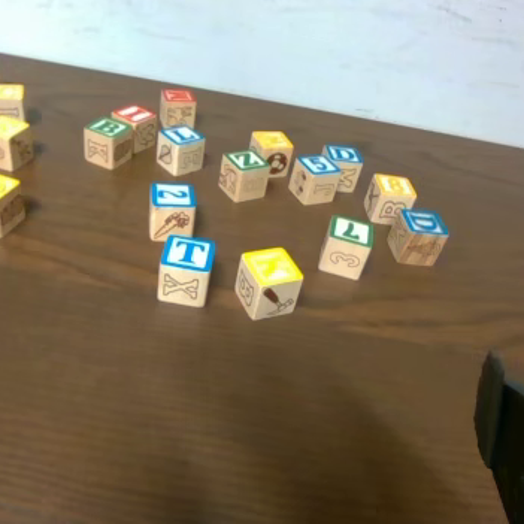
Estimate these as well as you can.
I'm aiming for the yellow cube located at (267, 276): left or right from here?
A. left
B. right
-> B
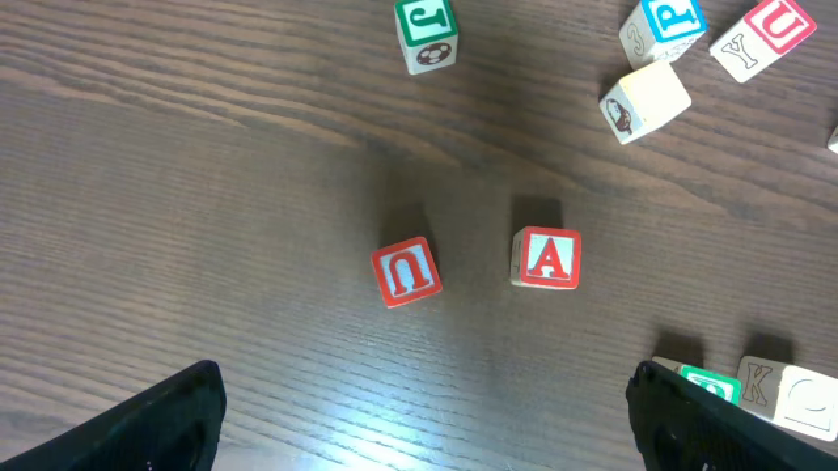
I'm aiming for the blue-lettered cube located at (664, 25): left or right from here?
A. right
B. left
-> A
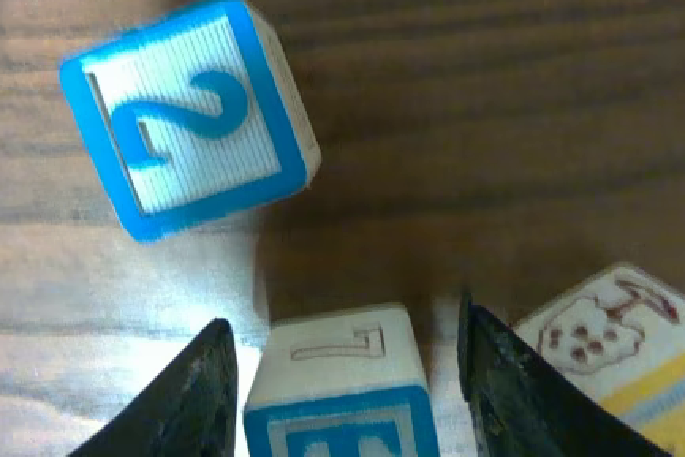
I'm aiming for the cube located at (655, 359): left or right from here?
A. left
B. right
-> B
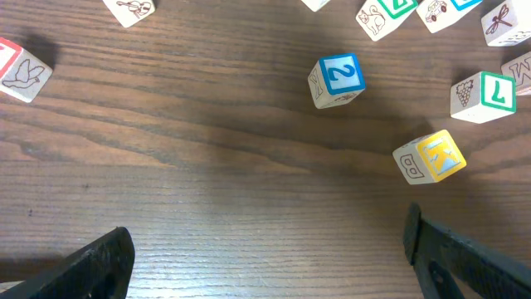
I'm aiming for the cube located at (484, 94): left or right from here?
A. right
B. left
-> A
